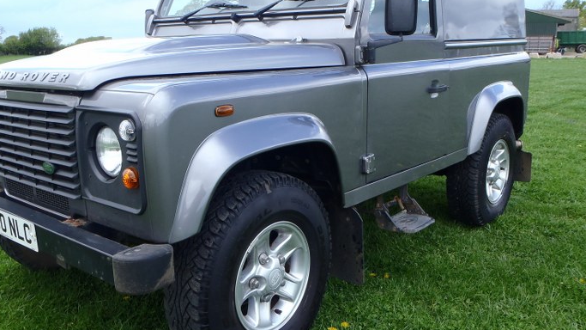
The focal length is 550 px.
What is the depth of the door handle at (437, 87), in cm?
297.0
